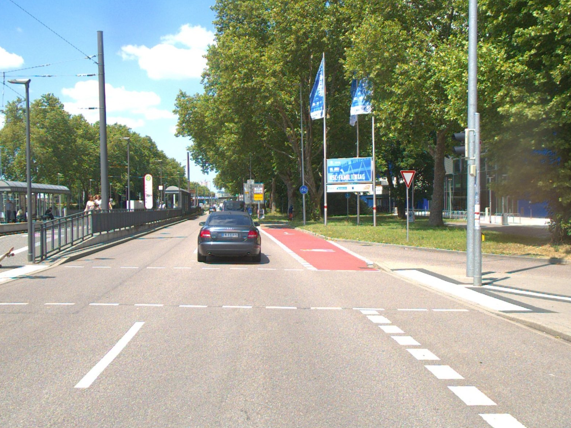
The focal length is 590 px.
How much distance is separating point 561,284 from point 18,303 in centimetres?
1074

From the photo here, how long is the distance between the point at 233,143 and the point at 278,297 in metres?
38.8

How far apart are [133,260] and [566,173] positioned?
613 inches

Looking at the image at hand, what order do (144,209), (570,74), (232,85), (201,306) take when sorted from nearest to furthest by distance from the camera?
1. (201,306)
2. (570,74)
3. (144,209)
4. (232,85)

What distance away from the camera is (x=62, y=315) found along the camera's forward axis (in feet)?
26.5

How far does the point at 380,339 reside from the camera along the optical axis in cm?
708

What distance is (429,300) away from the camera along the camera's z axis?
1019cm

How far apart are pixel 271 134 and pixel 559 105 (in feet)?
132

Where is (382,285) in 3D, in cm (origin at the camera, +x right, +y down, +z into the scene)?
(198, 141, 1213)

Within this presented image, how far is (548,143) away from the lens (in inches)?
831

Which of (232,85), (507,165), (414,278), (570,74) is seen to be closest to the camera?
(414,278)

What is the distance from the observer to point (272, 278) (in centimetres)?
1298

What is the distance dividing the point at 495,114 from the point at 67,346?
19.8m

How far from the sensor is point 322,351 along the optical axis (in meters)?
6.30

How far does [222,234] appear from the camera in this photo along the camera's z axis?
16.0 meters

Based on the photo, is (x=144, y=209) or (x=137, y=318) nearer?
(x=137, y=318)

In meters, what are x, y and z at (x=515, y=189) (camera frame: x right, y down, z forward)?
(8.89, -0.90, 22.82)

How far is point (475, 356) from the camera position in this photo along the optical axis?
629cm

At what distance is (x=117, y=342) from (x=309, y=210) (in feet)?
143

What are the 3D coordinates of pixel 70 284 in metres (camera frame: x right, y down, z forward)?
(-4.20, 1.32, 11.41)

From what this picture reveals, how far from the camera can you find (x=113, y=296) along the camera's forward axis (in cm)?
988

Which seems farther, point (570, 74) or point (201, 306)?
point (570, 74)

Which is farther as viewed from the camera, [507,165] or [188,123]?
[188,123]
